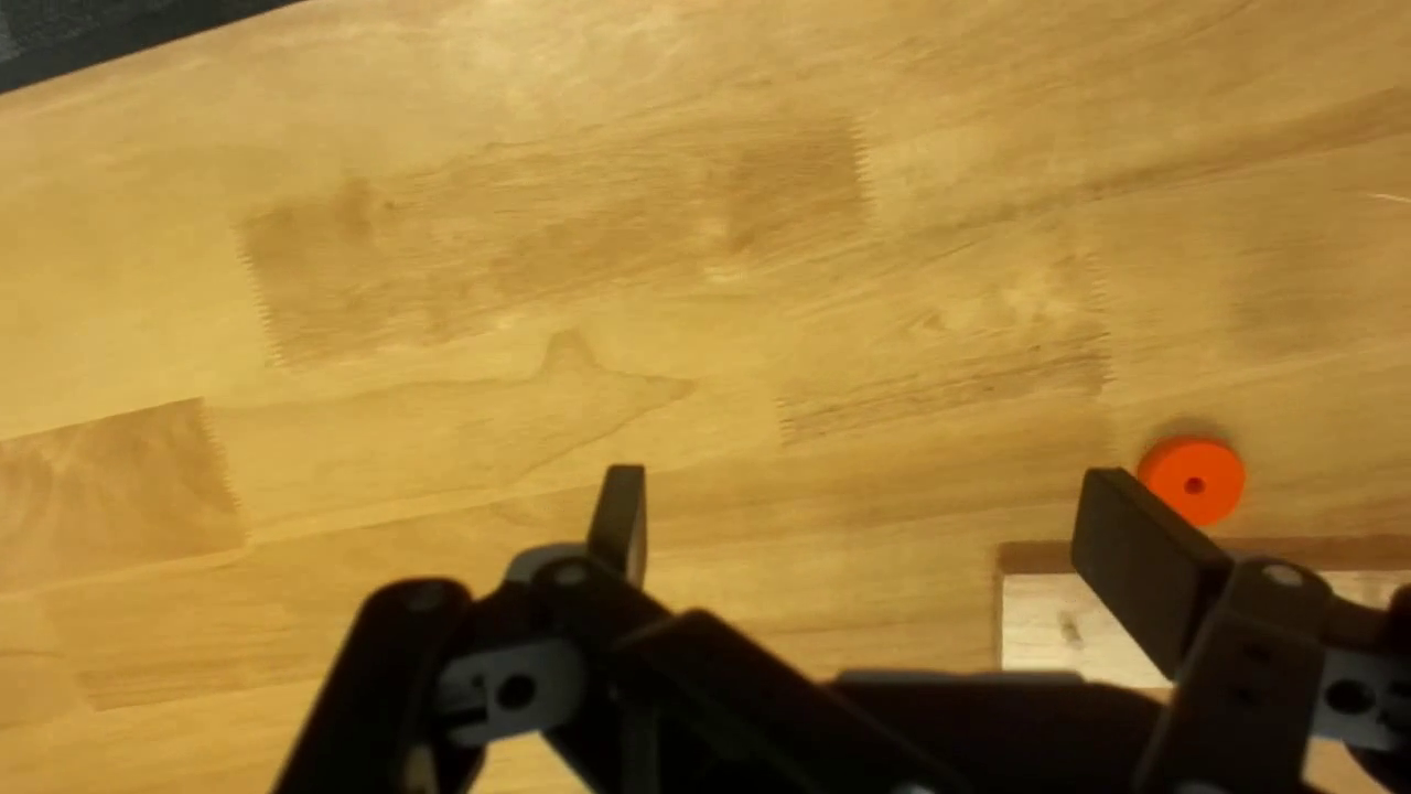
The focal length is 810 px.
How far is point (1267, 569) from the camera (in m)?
0.12
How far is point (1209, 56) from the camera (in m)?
0.29
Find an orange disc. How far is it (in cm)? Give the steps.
Pixel: (1193, 470)
Edge pixels: (1159, 443), (1234, 506)
Size in pixels = √((1234 − 1159)² + (506 − 443)²) = 98 px
True size ≈ 3.8 cm
Depth = focal length × true size ÷ size in pixels = 810 × 3.8 ÷ 98 = 31.4 cm
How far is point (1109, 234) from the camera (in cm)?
31.3
